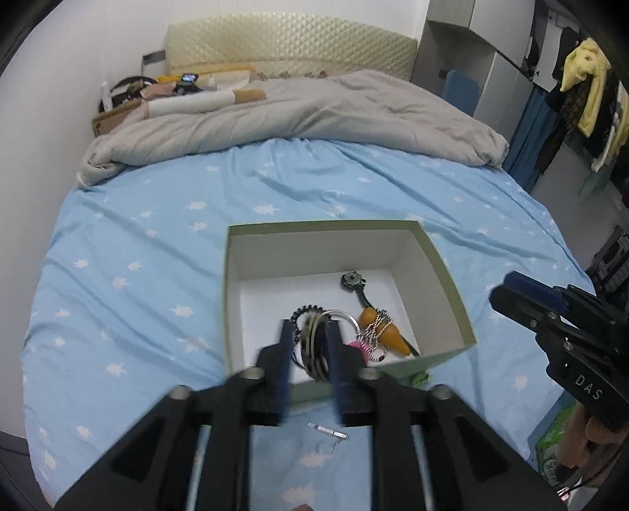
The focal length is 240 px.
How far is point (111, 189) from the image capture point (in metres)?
0.431

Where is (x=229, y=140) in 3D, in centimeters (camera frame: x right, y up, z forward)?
(-20.3, 31.5, 54.1)

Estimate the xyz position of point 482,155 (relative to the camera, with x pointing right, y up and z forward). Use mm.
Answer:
(685, 425, 702)

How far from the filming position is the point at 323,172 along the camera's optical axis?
0.517 meters

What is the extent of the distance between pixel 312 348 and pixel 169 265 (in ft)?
1.035

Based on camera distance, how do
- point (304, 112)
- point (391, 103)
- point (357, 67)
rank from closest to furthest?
point (304, 112), point (391, 103), point (357, 67)

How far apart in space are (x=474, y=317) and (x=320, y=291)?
262 millimetres

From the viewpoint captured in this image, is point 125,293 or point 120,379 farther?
point 125,293

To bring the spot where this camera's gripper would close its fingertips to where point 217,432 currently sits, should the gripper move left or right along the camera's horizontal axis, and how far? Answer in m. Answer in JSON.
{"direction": "left", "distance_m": 0.024}

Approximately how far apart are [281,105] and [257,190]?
0.320 m

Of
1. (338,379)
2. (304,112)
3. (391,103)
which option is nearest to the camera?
(338,379)

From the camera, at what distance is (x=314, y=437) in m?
0.221

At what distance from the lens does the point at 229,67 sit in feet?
3.619

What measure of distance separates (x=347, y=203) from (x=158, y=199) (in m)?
0.390

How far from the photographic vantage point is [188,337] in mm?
273

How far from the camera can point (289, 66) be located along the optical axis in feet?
3.933

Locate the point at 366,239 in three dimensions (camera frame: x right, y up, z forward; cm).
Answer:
(7.6, 3.2, 31.2)

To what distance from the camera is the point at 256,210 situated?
42.4 centimetres

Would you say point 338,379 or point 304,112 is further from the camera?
point 304,112

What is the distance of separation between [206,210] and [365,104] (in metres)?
0.772

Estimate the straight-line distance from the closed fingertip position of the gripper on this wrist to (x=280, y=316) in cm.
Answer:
18.9

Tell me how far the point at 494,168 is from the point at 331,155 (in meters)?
0.801

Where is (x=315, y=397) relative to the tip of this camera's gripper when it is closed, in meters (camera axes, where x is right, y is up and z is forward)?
(0.006, -0.106, 0.098)

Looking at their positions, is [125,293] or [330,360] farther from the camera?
[125,293]

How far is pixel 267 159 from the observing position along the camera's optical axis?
515mm

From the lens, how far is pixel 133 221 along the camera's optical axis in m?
0.370

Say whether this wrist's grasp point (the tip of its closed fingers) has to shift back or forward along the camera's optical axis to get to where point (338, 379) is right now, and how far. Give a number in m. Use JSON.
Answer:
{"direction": "back", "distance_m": 0.052}
